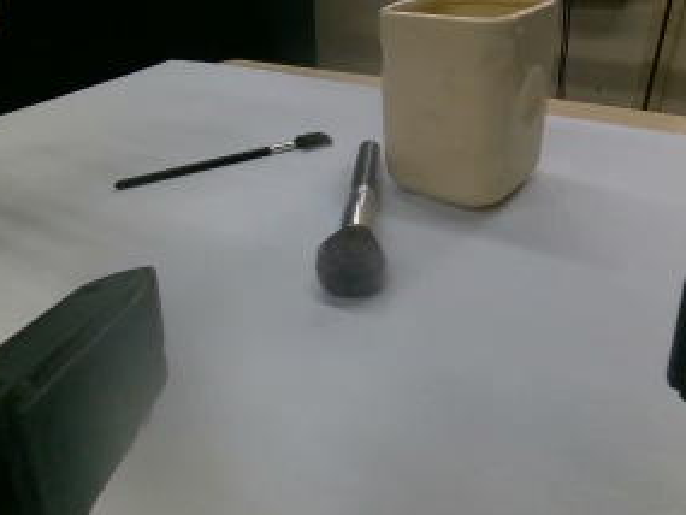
[request] Estimate the camera's range to the spot at (278, 287). Measure in centimetres. A rough figure will do. Use a full sentence.
[reply] In this image, the depth of the spot at (278, 287) is roughly 27 cm.
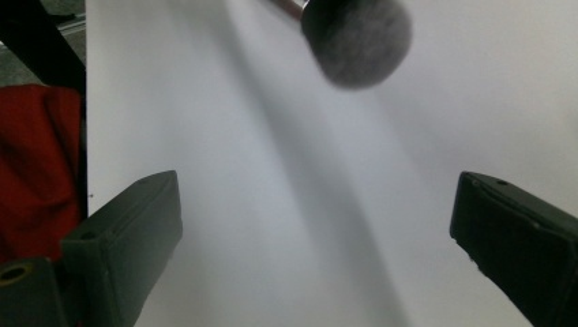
[request] Estimate the camera's range to the spot at (483, 18). Measure in centimetres. A rough figure will do. Use a full sentence.
[reply] In this image, the depth of the spot at (483, 18) is roughly 21 cm.
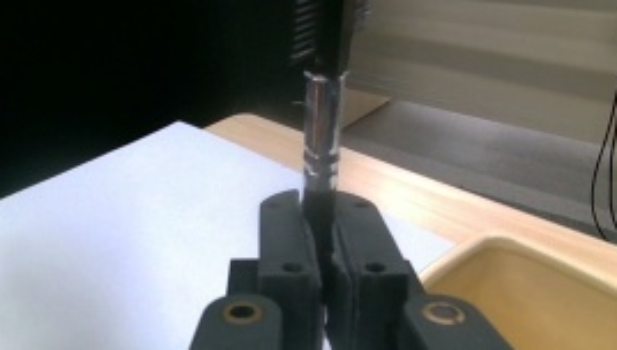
[request] Estimate the camera's range to the spot at (35, 74). Measure in centimetres. A rough figure will do. Use a full sentence.
[reply] In this image, the depth of the spot at (35, 74) is roughly 98 cm.
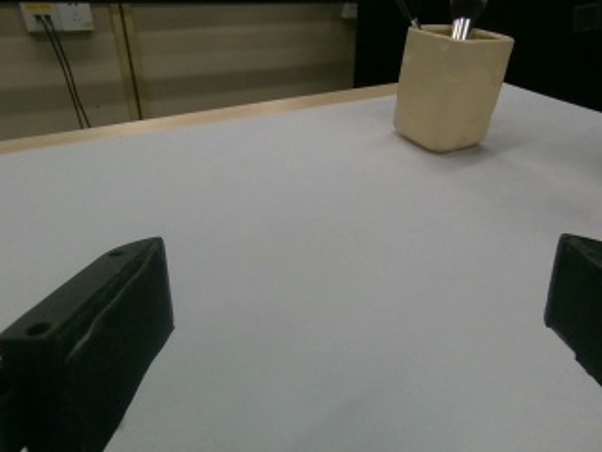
[request] Estimate the camera's range to the spot at (332, 89). Measure in centimetres. A rough figure will do. Use a full sentence.
[reply] In this image, the depth of the spot at (332, 89) is roughly 189 cm.
